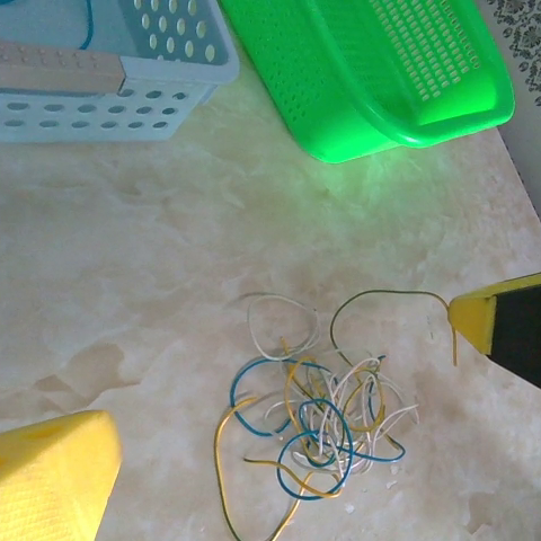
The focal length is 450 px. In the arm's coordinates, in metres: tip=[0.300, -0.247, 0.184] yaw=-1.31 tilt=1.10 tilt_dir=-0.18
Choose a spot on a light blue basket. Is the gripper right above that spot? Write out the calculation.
Light blue basket: at (159, 45)
Going straight down, the gripper lands at: (115, 471)
Error right in the picture ≈ -0.038 m, ignoring height (the point only appears right of the landing spot because of the viewpoint)
Error up in the picture ≈ 0.239 m
Picture right, in the arm's axes = (cos(yaw), sin(yaw)) = (cos(-1.31), sin(-1.31)) = (0.258, -0.966)
Picture up, in the arm's axes = (-sin(yaw), cos(yaw)) = (0.966, 0.258)
Move = error right × picture right + error up × picture up = -0.038 × (0.258, -0.966) + 0.239 × (0.966, 0.258) = (0.221, 0.098) m
New position = tip + move = (0.300, -0.247) + (0.221, 0.098) = (0.521, -0.149) m
Length of the move = √(0.221² + 0.098²) = 0.242 m
Lined up (within 0.02 m)? 0.242 ≥ 0.02, so no
